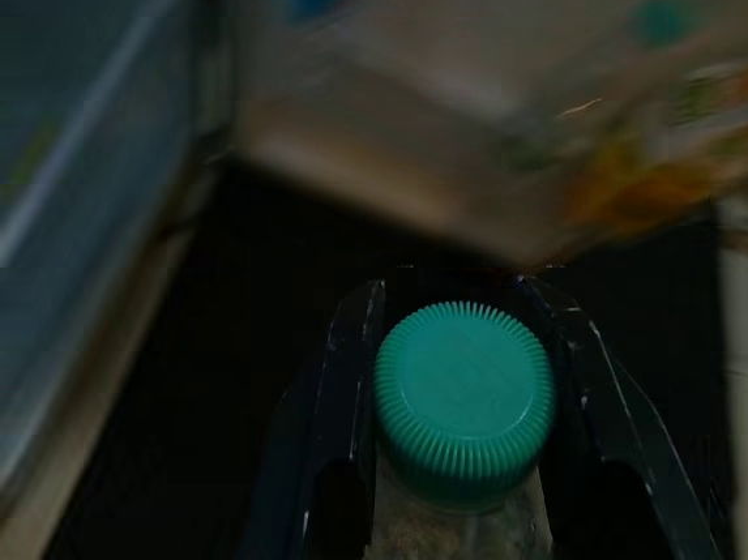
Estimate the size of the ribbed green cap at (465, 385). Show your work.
Physical span ~ 3.0 cm
Edge pixels: (465, 303), (465, 508)
Span in pixels = 508 - 303 = 205 px
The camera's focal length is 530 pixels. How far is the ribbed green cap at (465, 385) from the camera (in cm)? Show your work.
Distance from the camera = focal length * physical span / span in pixels = 530 * 3.0 / 205 = 7.8 cm
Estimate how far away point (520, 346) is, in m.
0.082
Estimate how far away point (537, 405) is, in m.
0.076
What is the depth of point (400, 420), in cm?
7.4
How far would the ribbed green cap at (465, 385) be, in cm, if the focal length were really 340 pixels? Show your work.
Distance from the camera = focal length * physical span / span in pixels = 340 * 3.0 / 205 = 5.0 cm
